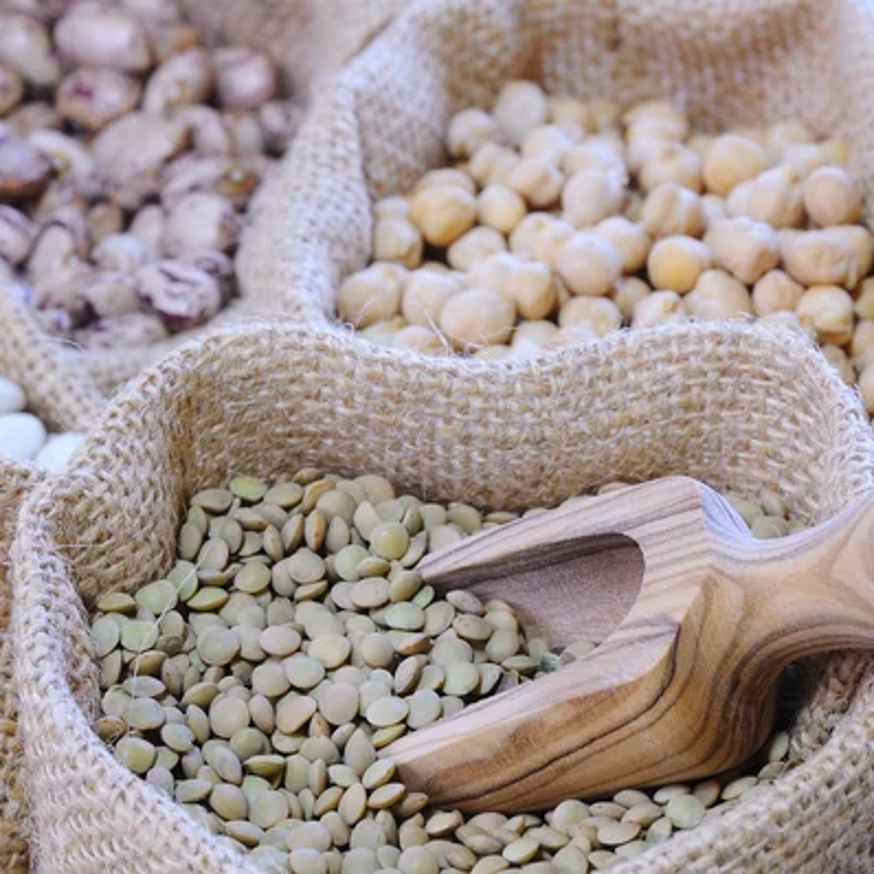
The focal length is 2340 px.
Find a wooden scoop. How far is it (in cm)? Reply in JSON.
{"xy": [732, 620], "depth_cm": 28.4}
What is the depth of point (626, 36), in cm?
40.8
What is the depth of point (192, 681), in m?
0.30
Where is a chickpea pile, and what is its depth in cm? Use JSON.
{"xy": [642, 244], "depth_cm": 37.1}
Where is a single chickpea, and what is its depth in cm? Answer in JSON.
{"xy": [831, 255], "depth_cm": 36.2}
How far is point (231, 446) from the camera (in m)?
0.33
